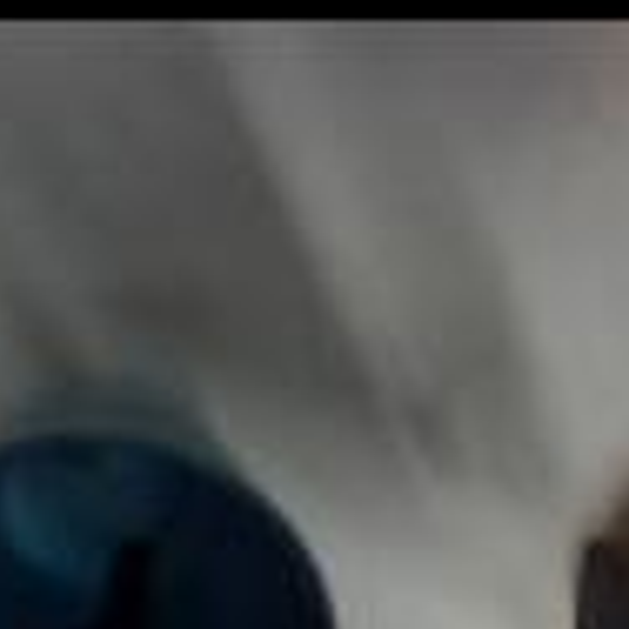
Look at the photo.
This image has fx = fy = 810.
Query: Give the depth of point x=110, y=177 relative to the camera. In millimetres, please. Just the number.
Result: 183
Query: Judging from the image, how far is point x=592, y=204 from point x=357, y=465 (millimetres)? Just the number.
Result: 82
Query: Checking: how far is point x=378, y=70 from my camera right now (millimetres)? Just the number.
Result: 190
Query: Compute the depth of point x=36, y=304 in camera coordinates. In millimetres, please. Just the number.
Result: 184
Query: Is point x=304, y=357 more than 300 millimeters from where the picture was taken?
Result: No.
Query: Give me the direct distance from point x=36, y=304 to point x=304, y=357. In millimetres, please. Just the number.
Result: 64
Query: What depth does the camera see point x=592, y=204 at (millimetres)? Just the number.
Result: 202
